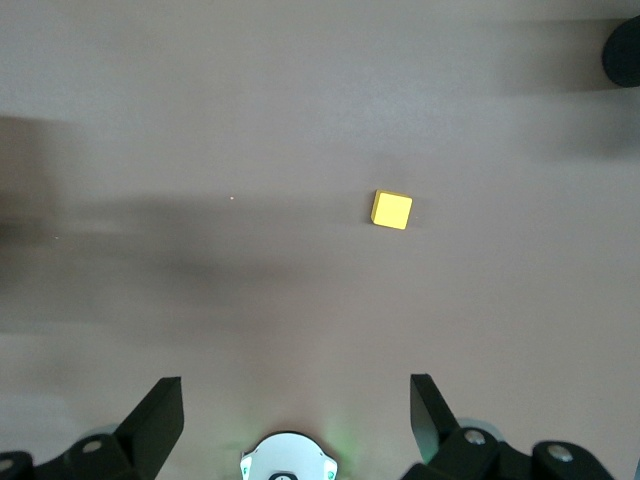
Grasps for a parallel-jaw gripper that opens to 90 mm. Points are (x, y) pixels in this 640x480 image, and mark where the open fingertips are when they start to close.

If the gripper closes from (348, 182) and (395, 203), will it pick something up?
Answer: No

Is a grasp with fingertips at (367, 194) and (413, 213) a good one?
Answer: Yes

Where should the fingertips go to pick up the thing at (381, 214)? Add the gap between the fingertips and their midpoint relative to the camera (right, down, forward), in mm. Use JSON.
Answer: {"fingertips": [[367, 203], [411, 212]], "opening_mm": 71, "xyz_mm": [106, -53, 616]}

